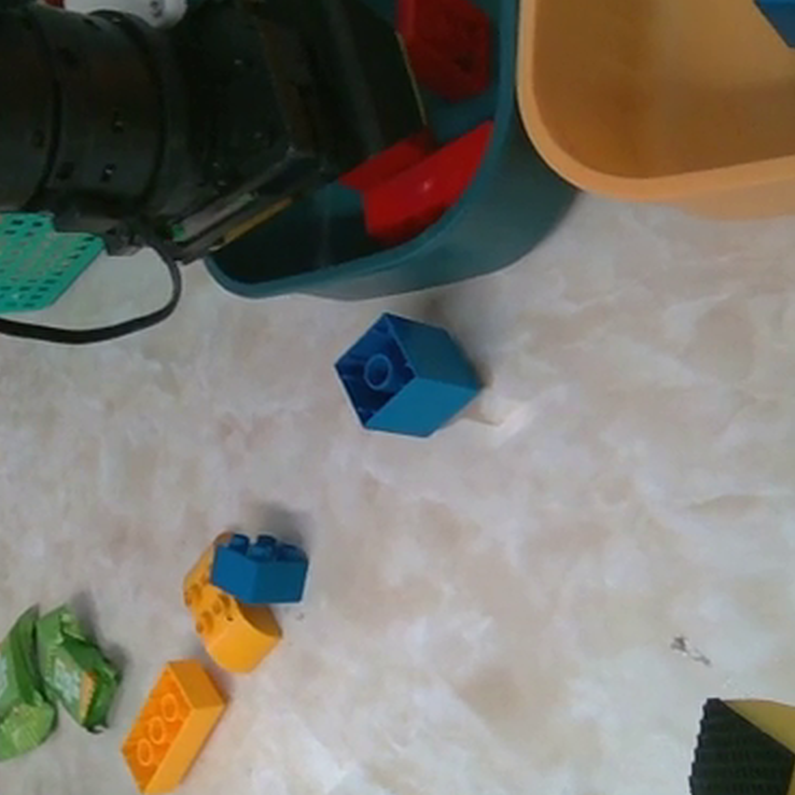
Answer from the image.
Input: Looking from the camera, on which side of the red lego seen at (447, 31) would you find the blue brick seen at (263, 574), right or left?
Output: left
Input: To push the red lego seen at (447, 31) away from the blue brick seen at (263, 574), which side of the red lego seen at (447, 31) does my hand go on, left or right, from the camera's view?
Output: left
Input: If the photo is revealed on screen with an upward wipe, which of the blue brick seen at (263, 574) or the red lego seen at (447, 31) shows up first?
Output: the blue brick
